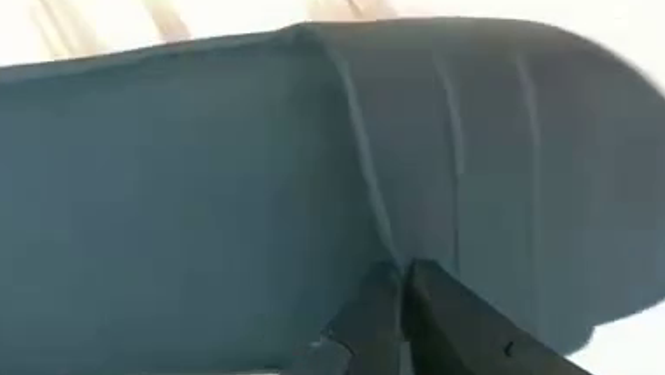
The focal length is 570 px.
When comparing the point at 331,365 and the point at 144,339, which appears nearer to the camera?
the point at 331,365

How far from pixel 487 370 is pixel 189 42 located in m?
0.118

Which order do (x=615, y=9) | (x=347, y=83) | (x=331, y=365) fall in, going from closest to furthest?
1. (x=331, y=365)
2. (x=347, y=83)
3. (x=615, y=9)

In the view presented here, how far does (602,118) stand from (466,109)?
0.045 metres

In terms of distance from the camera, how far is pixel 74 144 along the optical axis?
0.481ft

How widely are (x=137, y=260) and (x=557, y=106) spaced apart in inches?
4.73

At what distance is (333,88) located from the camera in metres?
0.141

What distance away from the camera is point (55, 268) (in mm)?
152

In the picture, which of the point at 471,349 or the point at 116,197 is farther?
the point at 116,197

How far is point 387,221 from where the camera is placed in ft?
0.467

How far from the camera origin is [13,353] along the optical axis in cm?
15.6

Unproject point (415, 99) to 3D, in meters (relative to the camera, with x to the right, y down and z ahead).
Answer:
(0.021, -0.022, 0.141)

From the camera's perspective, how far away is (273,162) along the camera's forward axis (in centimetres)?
14.7

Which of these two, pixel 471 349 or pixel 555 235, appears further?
pixel 555 235

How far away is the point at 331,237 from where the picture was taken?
146 millimetres

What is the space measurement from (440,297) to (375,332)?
17 millimetres

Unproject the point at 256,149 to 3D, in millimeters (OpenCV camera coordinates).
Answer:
(-19, -10, 147)

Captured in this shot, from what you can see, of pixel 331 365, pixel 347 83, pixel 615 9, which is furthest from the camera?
pixel 615 9

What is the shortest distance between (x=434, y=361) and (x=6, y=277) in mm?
122

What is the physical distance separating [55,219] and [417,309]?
10.5 centimetres

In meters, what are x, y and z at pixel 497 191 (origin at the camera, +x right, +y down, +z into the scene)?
(0.043, 0.001, 0.147)

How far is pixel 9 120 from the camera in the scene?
144mm

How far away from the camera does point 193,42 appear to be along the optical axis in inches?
5.93
